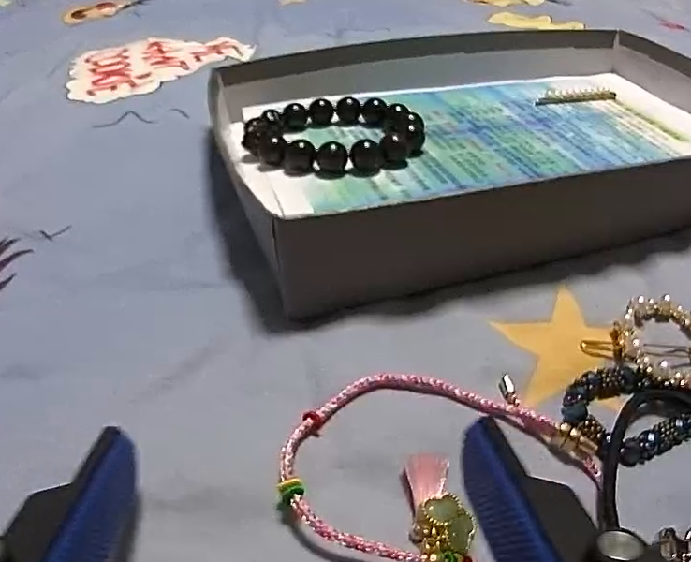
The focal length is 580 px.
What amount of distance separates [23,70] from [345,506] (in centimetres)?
46.4

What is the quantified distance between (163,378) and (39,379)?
38 mm

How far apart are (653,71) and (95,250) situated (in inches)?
14.27

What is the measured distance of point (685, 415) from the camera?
15.2 cm

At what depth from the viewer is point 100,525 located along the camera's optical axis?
8.8 cm

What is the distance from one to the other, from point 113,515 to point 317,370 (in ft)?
0.253

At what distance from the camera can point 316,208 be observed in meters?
0.233

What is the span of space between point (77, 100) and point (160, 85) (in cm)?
5.9

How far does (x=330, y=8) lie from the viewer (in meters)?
0.555

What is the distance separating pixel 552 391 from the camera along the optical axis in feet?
0.528

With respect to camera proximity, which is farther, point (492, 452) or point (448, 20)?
point (448, 20)

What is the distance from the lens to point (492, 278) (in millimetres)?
193

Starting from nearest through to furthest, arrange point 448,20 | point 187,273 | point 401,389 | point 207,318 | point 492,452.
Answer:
point 492,452, point 401,389, point 207,318, point 187,273, point 448,20

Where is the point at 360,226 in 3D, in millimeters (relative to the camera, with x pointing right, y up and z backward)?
(4, 16, -164)

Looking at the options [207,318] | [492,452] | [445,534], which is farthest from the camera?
[207,318]

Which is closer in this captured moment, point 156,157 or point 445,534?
point 445,534

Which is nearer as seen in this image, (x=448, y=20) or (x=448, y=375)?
(x=448, y=375)

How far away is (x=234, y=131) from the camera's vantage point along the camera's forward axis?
0.994 ft

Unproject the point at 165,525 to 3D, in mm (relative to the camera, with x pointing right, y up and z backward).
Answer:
(-41, -57, -121)

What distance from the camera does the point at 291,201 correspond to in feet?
0.784

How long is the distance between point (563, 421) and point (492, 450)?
64 millimetres

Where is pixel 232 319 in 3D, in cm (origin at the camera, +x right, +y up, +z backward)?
(-3.5, -1.2, -17.8)

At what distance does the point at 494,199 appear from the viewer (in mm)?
171
